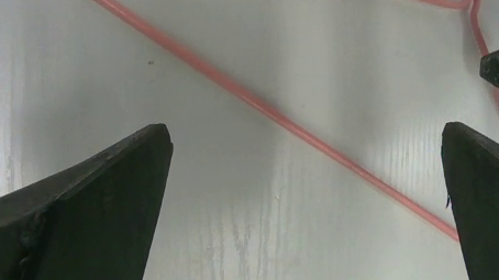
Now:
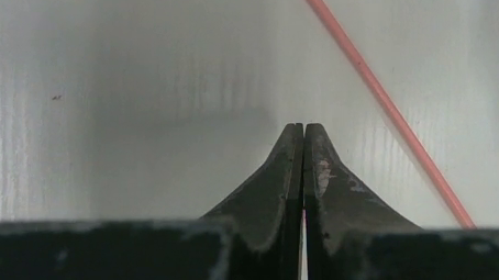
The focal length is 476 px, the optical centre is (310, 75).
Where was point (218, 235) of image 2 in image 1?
on the gripper
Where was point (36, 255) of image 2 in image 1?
on the gripper
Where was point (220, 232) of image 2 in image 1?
on the gripper
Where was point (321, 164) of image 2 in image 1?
on the gripper
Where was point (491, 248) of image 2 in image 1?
on the gripper
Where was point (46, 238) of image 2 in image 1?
on the gripper
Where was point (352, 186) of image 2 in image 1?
on the gripper
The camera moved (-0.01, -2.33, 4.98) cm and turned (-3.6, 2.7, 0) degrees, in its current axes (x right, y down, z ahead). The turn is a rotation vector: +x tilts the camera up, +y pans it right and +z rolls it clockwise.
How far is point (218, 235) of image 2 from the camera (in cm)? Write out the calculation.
Same point in image 1: it moves with the camera, so can't triangulate
Estimated depth ≈ 3.4 cm
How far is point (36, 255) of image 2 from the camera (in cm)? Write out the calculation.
Same point in image 1: it moves with the camera, so can't triangulate
Estimated depth ≈ 3.3 cm
